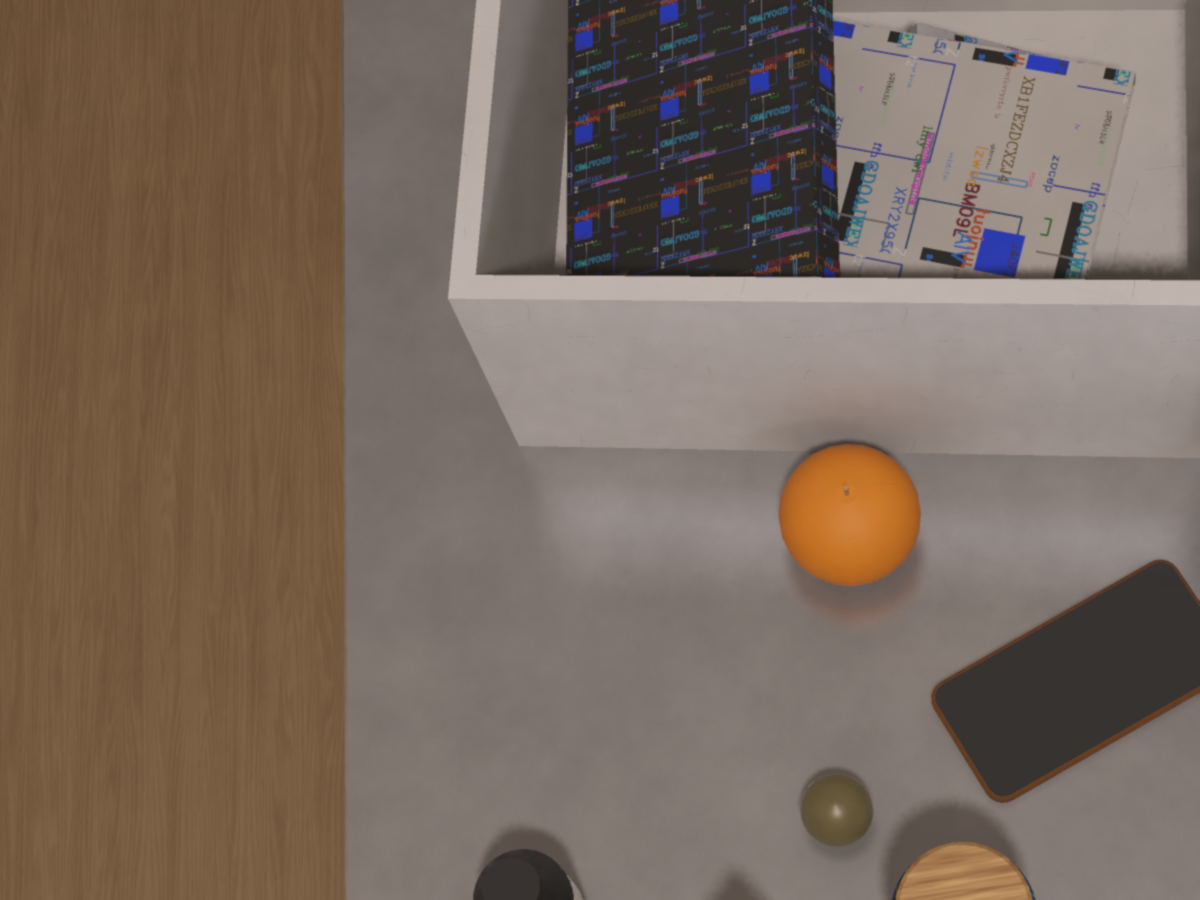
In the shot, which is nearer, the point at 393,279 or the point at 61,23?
the point at 393,279

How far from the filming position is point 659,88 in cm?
140.2

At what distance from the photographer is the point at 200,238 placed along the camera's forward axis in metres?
2.445

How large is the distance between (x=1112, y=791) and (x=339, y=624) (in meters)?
1.049

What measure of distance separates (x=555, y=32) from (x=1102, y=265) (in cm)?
35.3

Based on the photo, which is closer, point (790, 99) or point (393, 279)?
point (790, 99)

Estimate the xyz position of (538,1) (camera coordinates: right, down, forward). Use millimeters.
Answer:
(-35, -258, 1457)

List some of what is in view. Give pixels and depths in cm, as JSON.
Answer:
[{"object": "phone", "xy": [1075, 682], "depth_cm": 139.3}]

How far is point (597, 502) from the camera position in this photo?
4.841 feet

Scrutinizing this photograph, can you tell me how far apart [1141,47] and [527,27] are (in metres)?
0.381

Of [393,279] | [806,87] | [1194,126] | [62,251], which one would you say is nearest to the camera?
[806,87]

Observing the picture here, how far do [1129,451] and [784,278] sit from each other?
27.9 centimetres

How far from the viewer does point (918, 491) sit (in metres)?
1.451

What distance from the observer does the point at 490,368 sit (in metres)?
1.378

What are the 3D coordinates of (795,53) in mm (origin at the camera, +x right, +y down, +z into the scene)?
(105, -212, 1353)

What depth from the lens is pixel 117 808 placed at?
2260mm

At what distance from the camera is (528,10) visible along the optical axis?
4.680 ft

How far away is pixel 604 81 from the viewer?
1.427 m
